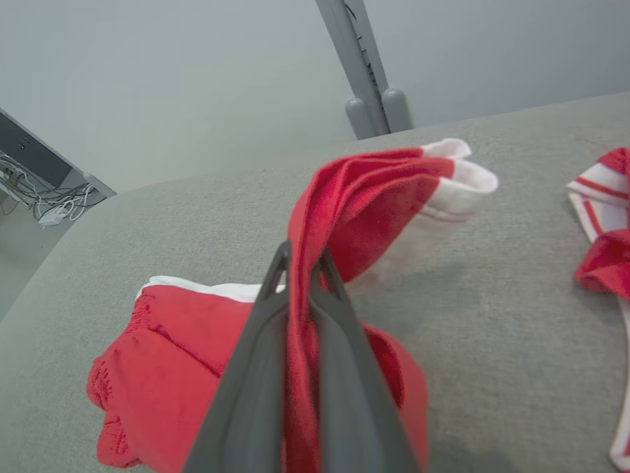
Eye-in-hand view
I need to know: is the point at (586, 77) nearer the camera than the point at (583, 131) is?
Answer:
no
I need to know: is the point at (127, 122) nearer the camera than the point at (543, 331) is?
Answer:
no
I need to know: is the point at (149, 131) nearer the camera than the point at (214, 328) is?
Answer:
no
depth from camera for the point at (343, 350)
Use cm. Reply in plain English.
Answer:
The camera is separated from the point at (343, 350) by 6.9cm.
